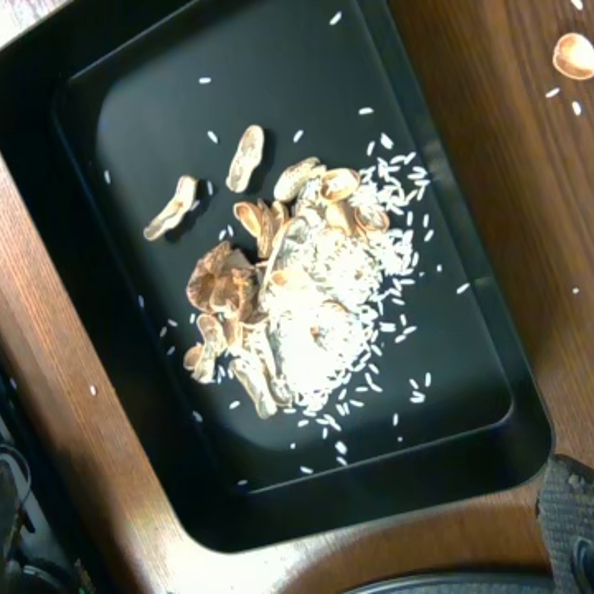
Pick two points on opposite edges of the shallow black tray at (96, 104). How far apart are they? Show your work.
Physical span ~ 18.8 cm
Opposite edges: (85, 325), (453, 181)
Span in pixels = sqrt((453 - 85)**2 + (325 - 181)**2) = 395 px
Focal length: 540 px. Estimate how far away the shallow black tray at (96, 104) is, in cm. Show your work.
Depth = focal length * physical span / span in pixels = 540 * 18.8 / 395 = 25.7 cm
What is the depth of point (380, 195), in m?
0.253
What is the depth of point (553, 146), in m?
0.234
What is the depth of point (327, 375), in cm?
27.9
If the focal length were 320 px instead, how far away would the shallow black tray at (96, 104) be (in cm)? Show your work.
Depth = focal length * physical span / span in pixels = 320 * 18.8 / 395 = 15.2 cm
